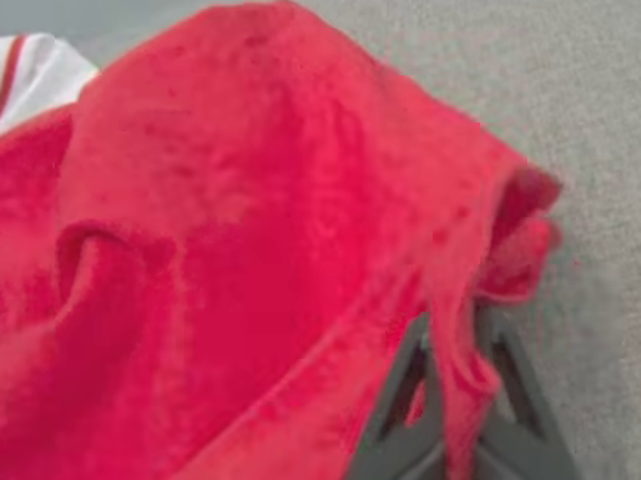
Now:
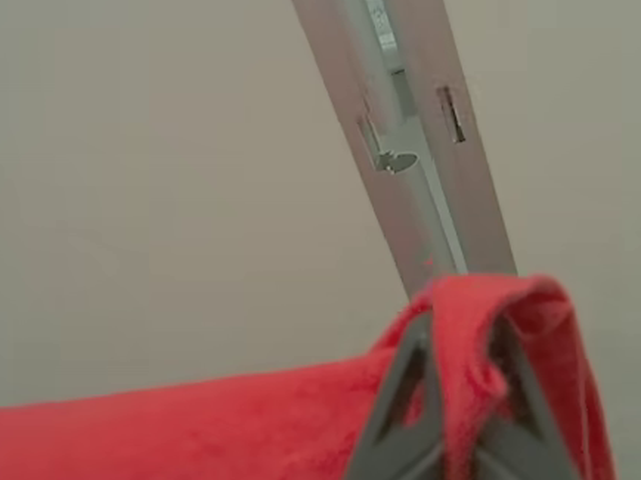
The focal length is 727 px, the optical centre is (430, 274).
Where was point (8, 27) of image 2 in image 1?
out of view
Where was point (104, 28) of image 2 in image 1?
out of view
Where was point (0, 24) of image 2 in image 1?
out of view
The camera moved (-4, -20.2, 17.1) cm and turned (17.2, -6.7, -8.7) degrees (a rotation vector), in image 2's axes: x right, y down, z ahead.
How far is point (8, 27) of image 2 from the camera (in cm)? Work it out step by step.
Same point in image 1: out of view, so can't triangulate
Estimated depth ≈ 32.2 cm
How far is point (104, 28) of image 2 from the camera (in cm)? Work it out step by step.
Same point in image 1: out of view, so can't triangulate
Estimated depth ≈ 32.2 cm
